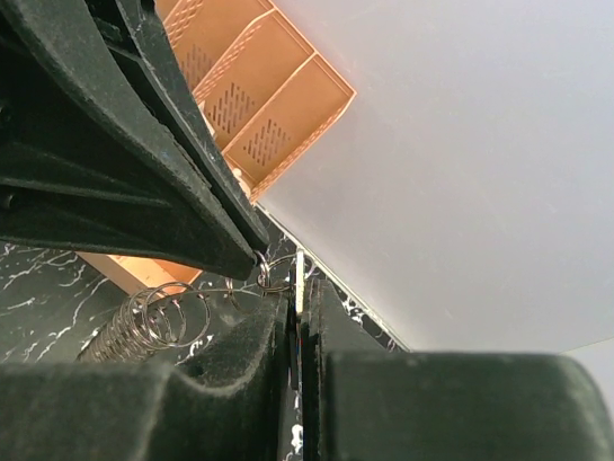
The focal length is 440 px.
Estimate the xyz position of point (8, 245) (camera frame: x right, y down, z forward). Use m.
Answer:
(-0.341, 0.017, 0.515)

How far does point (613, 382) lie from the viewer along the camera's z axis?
0.64 metres

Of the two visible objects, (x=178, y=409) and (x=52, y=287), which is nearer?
(x=178, y=409)

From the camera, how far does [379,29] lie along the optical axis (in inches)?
24.26

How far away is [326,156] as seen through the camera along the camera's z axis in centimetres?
74.9

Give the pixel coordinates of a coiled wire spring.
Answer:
(149, 320)

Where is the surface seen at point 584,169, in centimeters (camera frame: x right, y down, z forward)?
(39.1, -8.6, 60.5)

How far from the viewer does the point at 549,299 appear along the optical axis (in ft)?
2.39

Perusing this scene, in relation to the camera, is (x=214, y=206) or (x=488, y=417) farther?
(x=214, y=206)

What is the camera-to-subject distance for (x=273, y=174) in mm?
729

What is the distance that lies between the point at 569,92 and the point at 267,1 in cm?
42.4

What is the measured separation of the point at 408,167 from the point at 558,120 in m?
0.22

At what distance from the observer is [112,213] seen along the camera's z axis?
13.7cm

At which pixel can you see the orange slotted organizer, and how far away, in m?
(250, 86), 0.693 m

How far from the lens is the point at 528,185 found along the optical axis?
0.65 m

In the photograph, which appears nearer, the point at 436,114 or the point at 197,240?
the point at 197,240

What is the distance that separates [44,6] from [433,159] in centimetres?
64.9

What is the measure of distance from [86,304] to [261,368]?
0.54 meters

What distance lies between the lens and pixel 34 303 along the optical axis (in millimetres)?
503
